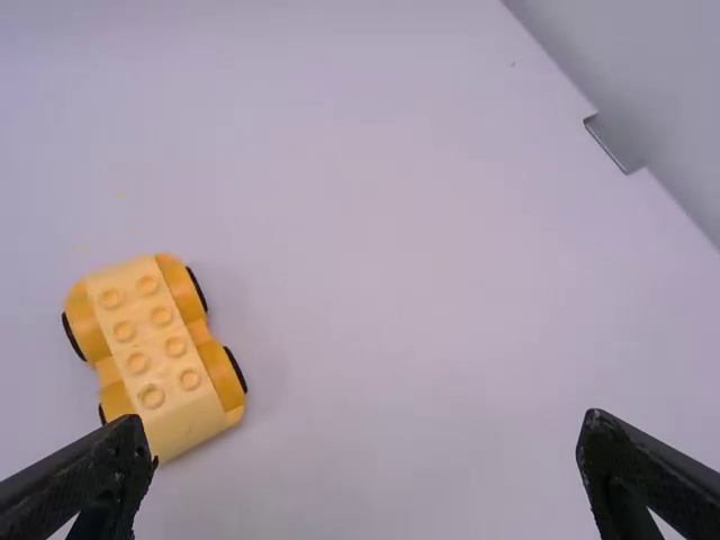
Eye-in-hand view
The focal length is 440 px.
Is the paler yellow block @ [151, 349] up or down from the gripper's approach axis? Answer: Down
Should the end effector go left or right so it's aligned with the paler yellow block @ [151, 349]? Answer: Left
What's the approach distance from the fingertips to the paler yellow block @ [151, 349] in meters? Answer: 0.08 m
